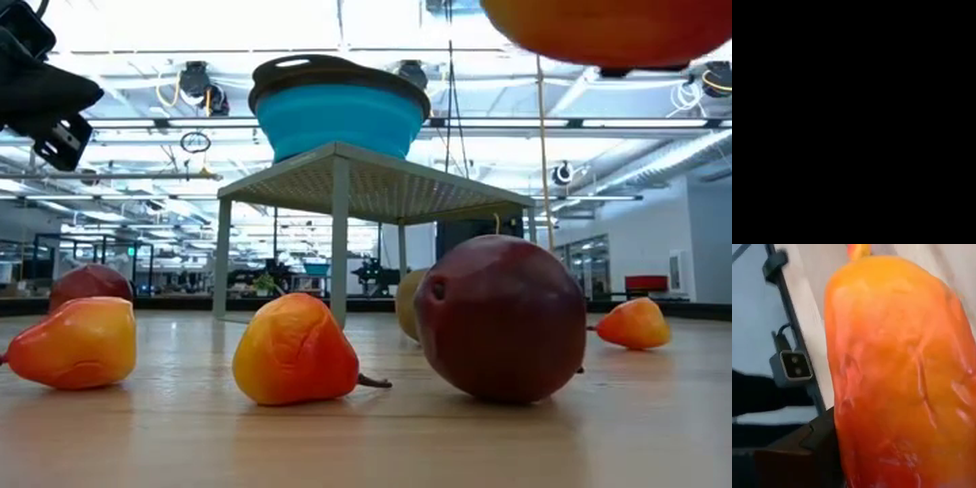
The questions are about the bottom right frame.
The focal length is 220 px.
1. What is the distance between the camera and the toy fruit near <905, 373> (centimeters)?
The depth is 5.9 centimeters.
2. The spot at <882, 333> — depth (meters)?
The spot at <882, 333> sits about 0.061 meters away.
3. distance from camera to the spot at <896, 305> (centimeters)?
Somewhere near 6.1 centimeters.
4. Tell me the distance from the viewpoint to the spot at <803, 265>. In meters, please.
That's 0.362 meters.
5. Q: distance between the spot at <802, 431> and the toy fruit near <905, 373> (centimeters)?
Just about 3.8 centimeters.
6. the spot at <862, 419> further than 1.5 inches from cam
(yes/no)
yes
